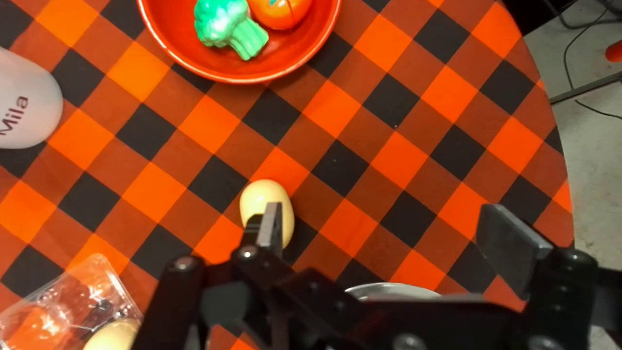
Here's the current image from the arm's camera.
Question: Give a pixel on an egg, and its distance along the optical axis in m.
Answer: (260, 194), 0.300 metres

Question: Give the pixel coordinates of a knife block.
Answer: not in view

